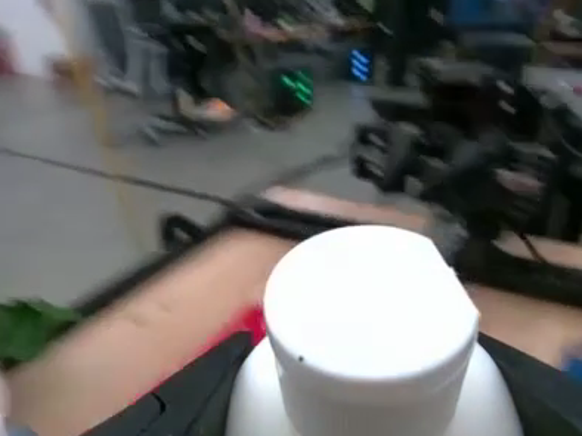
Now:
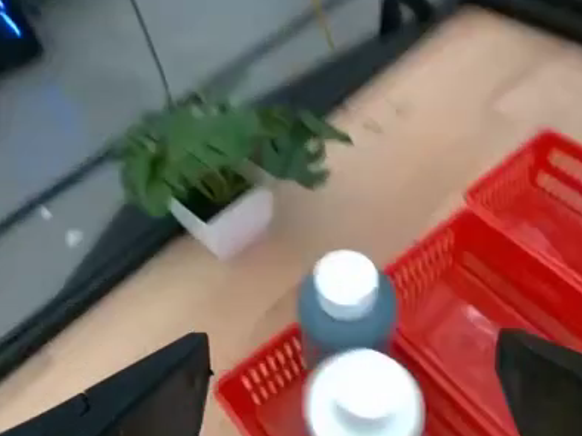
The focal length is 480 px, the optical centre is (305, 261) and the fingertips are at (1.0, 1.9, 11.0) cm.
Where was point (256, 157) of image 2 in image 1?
out of view
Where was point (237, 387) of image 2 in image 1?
out of view
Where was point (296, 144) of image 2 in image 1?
[18, 323]
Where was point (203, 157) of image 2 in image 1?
out of view
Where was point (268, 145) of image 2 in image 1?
out of view
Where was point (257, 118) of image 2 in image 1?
out of view
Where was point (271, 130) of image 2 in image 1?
out of view
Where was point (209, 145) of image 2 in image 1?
out of view
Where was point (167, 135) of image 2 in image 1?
out of view
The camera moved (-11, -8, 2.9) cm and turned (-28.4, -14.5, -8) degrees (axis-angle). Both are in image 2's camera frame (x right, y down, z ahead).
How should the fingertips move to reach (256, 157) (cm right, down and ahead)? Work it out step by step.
Same point in image 1: out of view, so can't triangulate
Depth by eye ≈ 35.0 cm
Right of the camera = (x - centre x) · depth / focal length = (256 - 305) · 35.0 / 480 = -3.6 cm
Down from the camera = (y - centre y) · depth / focal length = (157 - 261) · 35.0 / 480 = -7.6 cm
Offset = (right, down, depth) - fingertips = (-3.6, -7.6, 35.0) - (1.0, 1.9, 11.0) = (-4.6, -9.5, 24.0) cm
Between the fingers? no
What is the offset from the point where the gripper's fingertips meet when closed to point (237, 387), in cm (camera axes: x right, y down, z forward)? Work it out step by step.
Same point in image 1: out of view, so can't triangulate
Depth by eye ≈ 31.3 cm
Right of the camera = (x - centre x) · depth / focal length = (237 - 305) · 31.3 / 480 = -4.4 cm
Down from the camera = (y - centre y) · depth / focal length = (387 - 261) · 31.3 / 480 = 8.2 cm
Offset = (right, down, depth) - fingertips = (-4.4, 8.2, 31.3) - (1.0, 1.9, 11.0) = (-5.4, 6.3, 20.3) cm
Between the fingers? no
